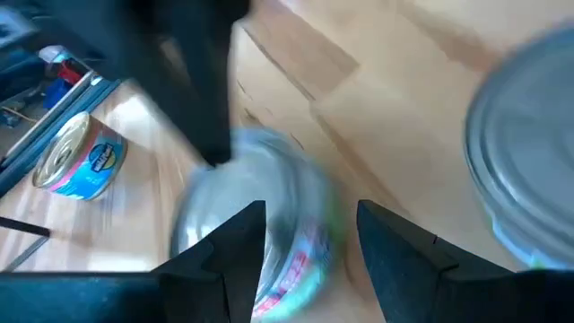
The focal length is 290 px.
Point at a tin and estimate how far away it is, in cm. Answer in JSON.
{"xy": [81, 161], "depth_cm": 27.0}
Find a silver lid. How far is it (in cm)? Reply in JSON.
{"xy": [521, 115], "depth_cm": 9.2}
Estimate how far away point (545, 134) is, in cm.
8.6
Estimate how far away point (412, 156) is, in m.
0.138
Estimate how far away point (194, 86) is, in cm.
8.4
